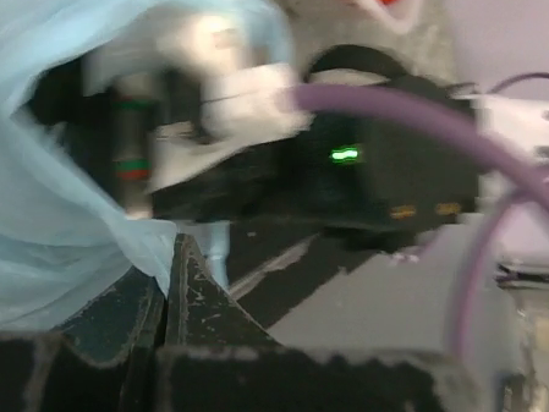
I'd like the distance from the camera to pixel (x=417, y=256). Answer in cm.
It's about 68.3 centimetres away.

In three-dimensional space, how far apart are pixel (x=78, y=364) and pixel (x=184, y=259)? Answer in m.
Just about 0.076 metres.

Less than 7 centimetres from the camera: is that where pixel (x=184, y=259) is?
No

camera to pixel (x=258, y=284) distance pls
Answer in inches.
Close to 18.6 inches.

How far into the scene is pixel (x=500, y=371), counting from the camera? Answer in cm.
That's 87.5 centimetres.

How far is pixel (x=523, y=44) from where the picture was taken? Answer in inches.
Somewhere near 30.1 inches.

